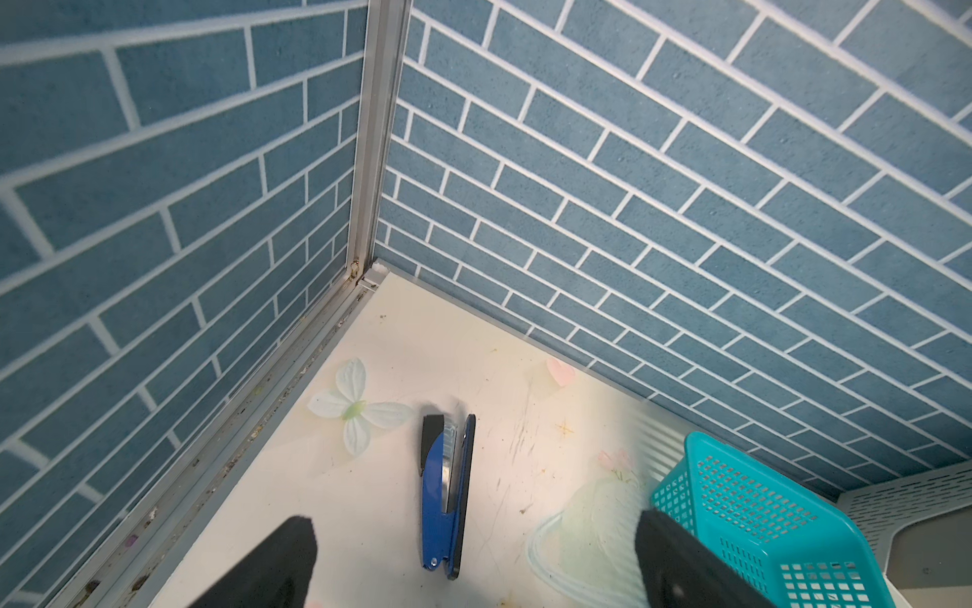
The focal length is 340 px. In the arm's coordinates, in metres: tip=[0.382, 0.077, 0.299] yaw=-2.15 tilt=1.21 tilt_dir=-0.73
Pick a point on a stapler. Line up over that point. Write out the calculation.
Stapler: at (447, 450)
Spot straight below the gripper: (355, 603)
Offset right in the picture ≈ 0.070 m
Offset up in the picture ≈ 0.128 m
Picture right, in the arm's axes = (cos(yaw), sin(yaw)) = (cos(-2.15), sin(-2.15)) = (-0.547, -0.837)
Picture up, in the arm's axes = (-sin(yaw), cos(yaw)) = (0.837, -0.547)
Move = offset right * picture right + offset up * picture up = 0.070 * (-0.547, -0.837) + 0.128 * (0.837, -0.547) = (0.069, -0.129) m
Goal = tip + move = (0.382, 0.077) + (0.069, -0.129) = (0.451, -0.052) m
Length of the move = sqrt(0.069^2 + (-0.129)^2) = 0.146 m
Already lined up (within 0.02 m)? 0.146 >= 0.02, so no
